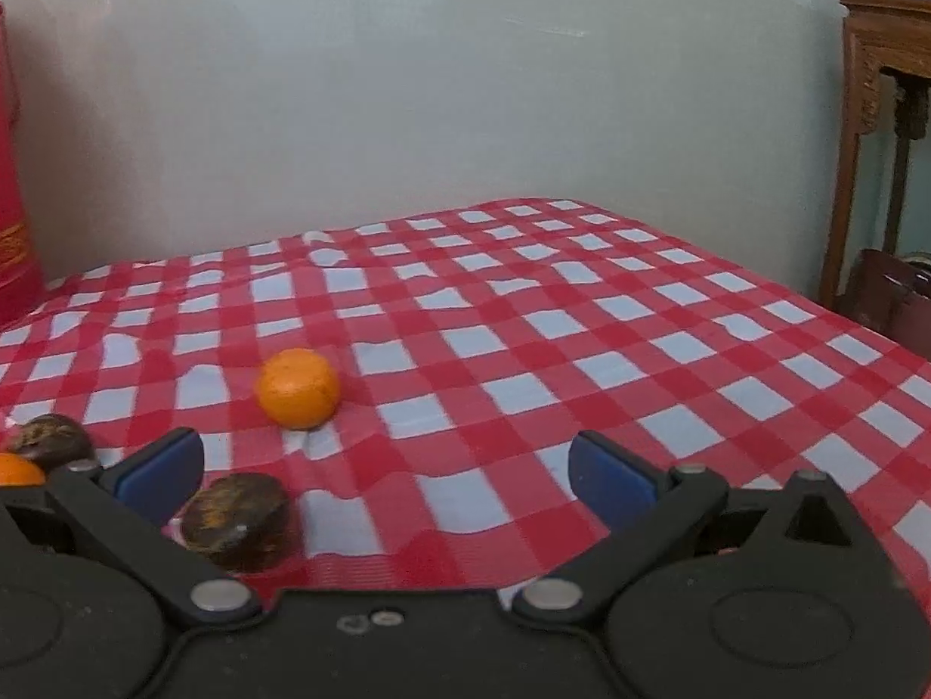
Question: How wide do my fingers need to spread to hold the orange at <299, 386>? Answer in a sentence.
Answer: It's about 3.7 centimetres across.

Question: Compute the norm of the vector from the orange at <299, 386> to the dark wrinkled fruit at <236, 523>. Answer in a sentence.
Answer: They're about 8.5 centimetres apart.

